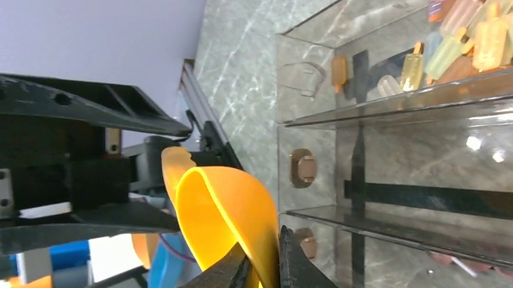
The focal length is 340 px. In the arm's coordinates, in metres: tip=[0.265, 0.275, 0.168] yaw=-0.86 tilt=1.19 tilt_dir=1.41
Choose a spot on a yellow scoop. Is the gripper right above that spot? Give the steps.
Yellow scoop: pixel (225, 209)
Where the gripper would land: (470, 208)
Offset right in the image ≈ 0.014 m, after correcting for the viewing angle (in raw pixels, the point is left of the landing spot)
Offset up in the image ≈ 0.015 m
Image right, in the arm's axes = (cos(yaw), sin(yaw)) = (cos(-0.86), sin(-0.86)) = (0.652, -0.758)
Image up, in the arm's axes = (-sin(yaw), cos(yaw)) = (0.758, 0.652)
Move = offset right * image right + offset up * image up = 0.014 * (0.652, -0.758) + 0.015 * (0.758, 0.652) = (0.020, -0.001) m
New position = tip + move = (0.265, 0.275) + (0.020, -0.001) = (0.285, 0.274) m
Length of the move = sqrt(0.020^2 + (-0.001)^2) = 0.02002 m
Lined up (within 0.02 m)? 0.02002 >= 0.02, so no
